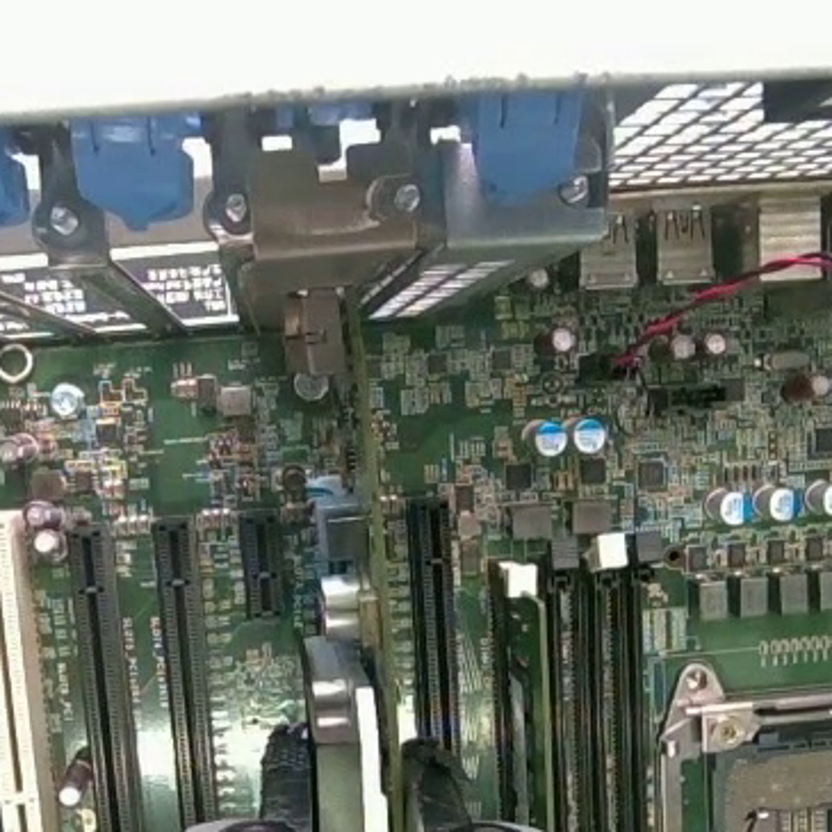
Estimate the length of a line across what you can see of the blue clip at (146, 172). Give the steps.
Physical size ≈ 1.2 cm
Opposite edges: (76, 172), (192, 172)
Apparent size = 192 − 76 = 116 px
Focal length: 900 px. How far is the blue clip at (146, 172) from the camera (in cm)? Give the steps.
Distance = focal length × physical size ÷ apparent size = 900 × 1.2 ÷ 116 = 9.3 cm
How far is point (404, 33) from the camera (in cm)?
6.7
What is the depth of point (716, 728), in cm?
22.8
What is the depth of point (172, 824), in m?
0.226
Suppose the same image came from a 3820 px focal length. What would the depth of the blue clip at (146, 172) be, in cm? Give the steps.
Distance = focal length × physical size ÷ apparent size = 3820 × 1.2 ÷ 116 = 39.5 cm
